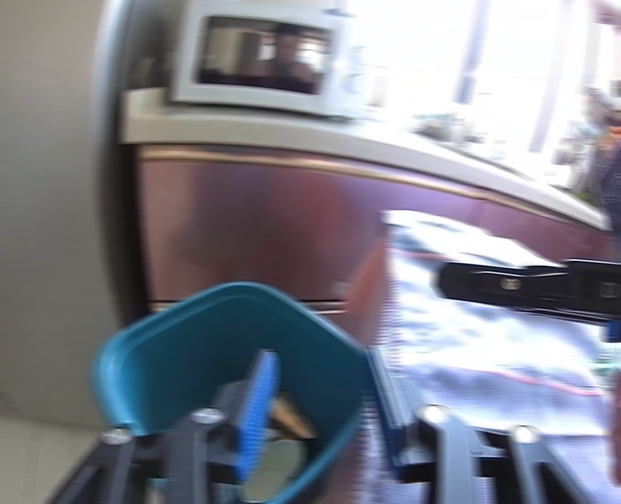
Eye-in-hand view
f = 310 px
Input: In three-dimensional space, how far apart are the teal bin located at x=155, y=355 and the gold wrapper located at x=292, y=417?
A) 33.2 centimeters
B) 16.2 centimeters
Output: B
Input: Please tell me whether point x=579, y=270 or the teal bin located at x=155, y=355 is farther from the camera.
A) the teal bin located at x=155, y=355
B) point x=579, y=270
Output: A
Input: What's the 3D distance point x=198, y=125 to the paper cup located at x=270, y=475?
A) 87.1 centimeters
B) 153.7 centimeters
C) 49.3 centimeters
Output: C
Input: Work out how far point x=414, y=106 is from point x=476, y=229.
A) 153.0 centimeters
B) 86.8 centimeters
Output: B
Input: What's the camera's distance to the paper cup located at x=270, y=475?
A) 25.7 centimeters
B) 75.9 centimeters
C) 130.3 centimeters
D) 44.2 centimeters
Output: A
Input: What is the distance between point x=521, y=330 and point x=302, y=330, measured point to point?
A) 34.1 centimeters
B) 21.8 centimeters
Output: B
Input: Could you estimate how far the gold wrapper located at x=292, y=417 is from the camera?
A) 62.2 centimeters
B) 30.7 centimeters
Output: B
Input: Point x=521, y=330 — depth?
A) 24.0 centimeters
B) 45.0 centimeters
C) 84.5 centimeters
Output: A
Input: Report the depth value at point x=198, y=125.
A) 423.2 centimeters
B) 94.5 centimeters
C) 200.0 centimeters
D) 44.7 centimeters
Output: D
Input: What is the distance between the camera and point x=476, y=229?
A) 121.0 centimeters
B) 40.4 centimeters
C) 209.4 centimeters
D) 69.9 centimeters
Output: B
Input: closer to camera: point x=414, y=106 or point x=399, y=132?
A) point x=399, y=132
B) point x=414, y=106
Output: A
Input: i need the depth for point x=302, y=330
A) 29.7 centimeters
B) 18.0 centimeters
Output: A
